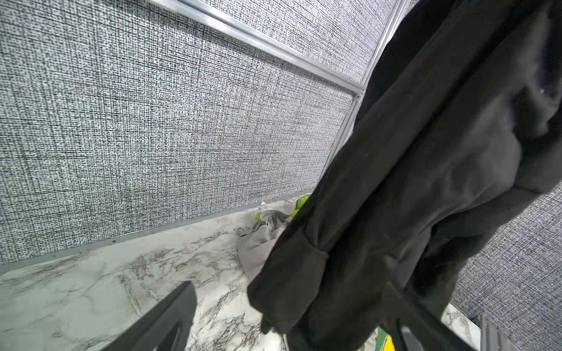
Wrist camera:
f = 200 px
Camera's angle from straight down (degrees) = 64
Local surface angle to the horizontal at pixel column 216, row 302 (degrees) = 0
